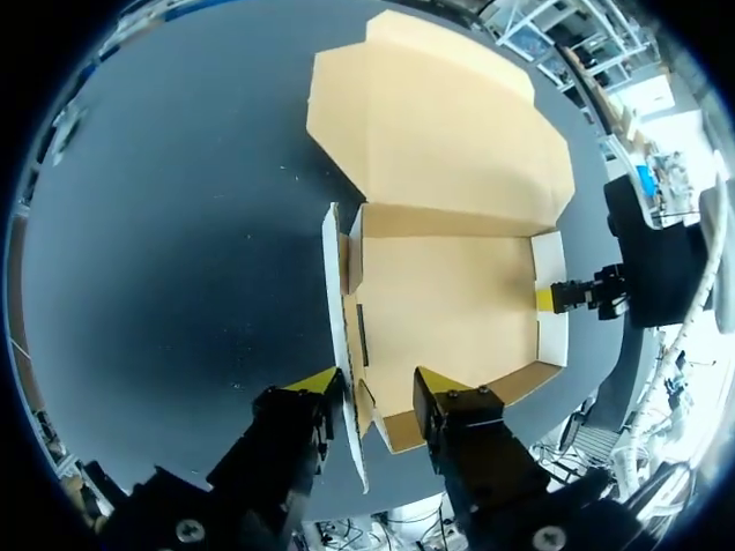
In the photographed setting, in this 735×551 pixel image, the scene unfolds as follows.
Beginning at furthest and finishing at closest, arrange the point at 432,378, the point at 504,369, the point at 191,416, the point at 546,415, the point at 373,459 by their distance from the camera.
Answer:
the point at 546,415 → the point at 504,369 → the point at 373,459 → the point at 191,416 → the point at 432,378

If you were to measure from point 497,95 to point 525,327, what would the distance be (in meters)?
0.221

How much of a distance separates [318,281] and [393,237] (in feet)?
0.204

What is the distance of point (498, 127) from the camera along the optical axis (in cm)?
13.9

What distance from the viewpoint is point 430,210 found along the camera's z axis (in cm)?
14.3

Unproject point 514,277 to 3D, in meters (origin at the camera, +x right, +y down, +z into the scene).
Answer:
(0.143, 0.001, 0.206)

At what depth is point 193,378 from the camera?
131 mm

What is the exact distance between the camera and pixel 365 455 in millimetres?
161

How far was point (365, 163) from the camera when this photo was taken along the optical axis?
12.2 cm

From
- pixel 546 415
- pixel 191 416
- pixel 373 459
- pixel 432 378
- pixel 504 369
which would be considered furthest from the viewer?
pixel 546 415

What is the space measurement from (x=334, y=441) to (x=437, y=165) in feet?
0.684

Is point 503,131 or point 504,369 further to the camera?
point 504,369

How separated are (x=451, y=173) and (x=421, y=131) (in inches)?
1.30

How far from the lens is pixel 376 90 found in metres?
0.111

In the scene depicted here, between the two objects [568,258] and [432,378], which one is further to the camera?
[568,258]

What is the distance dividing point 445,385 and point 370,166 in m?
0.113

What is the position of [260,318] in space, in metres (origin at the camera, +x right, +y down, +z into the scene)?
(-0.071, 0.028, 0.148)

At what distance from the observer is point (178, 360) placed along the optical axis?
128 mm

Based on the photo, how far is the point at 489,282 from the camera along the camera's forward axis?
0.197 meters

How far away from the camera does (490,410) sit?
6.0 centimetres

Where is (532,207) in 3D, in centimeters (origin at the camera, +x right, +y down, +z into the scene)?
(13.6, -5.9, 16.3)

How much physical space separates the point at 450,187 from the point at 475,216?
31mm

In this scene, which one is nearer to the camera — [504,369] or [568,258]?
[504,369]
